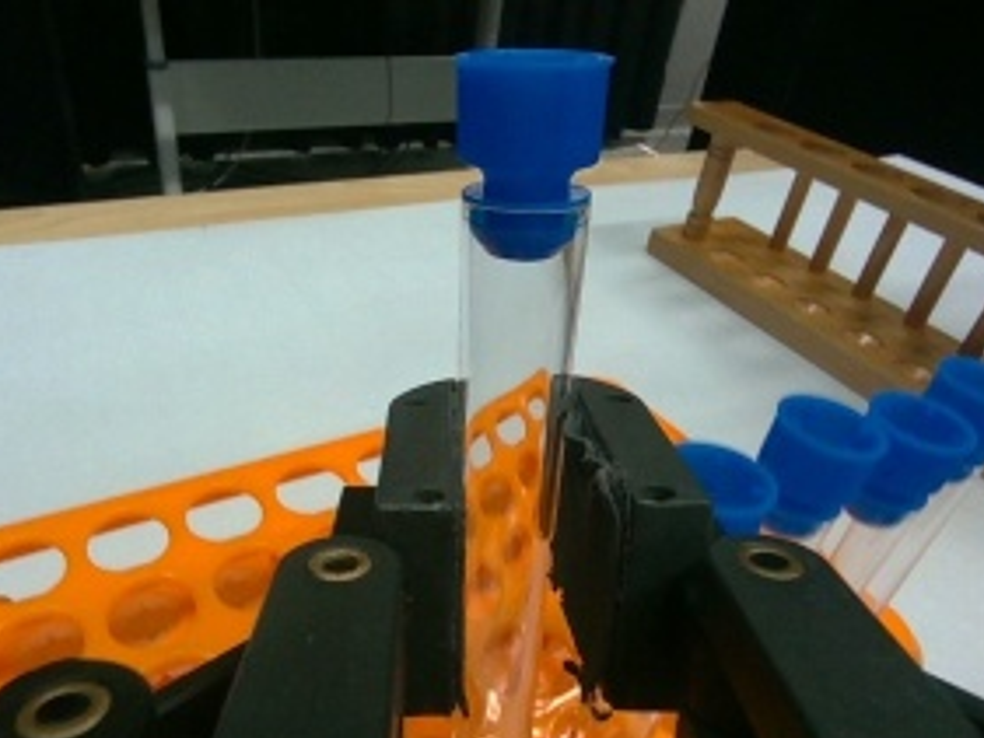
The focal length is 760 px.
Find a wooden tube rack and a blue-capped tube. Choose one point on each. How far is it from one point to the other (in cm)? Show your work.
Wooden tube rack: pixel (866, 341), depth ~ 36.3 cm
Blue-capped tube: pixel (534, 92), depth ~ 6.6 cm
Offset across the image ~ 19.8 cm
Depth offset = 36.3 - 6.6 = 29.7 cm
Straight-line distance = sqrt(offset across the image**2 + depth offset**2) = sqrt(19.8**2 + 29.7**2) = 35.7 cm
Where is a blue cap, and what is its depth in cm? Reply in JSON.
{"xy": [740, 484], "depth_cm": 9.6}
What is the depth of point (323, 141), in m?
2.236
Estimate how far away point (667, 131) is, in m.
2.845
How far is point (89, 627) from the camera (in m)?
0.156
